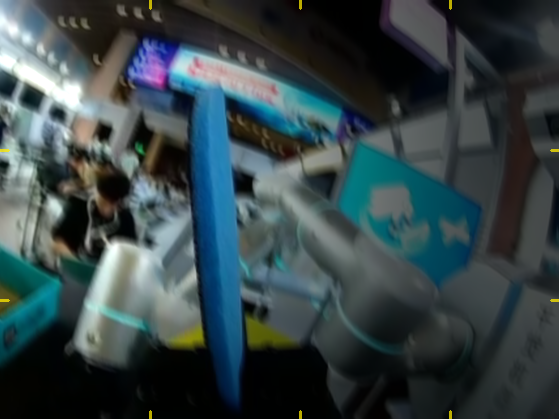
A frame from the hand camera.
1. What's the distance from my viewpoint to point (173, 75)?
around 18.9 ft
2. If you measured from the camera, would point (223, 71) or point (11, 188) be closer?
point (11, 188)
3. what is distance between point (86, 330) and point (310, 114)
around 21.6 ft
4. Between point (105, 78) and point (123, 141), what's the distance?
around 5.7 ft
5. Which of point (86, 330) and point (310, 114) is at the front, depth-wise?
point (86, 330)
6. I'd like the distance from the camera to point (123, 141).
around 18.9 ft
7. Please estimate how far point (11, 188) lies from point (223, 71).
around 17.4 ft
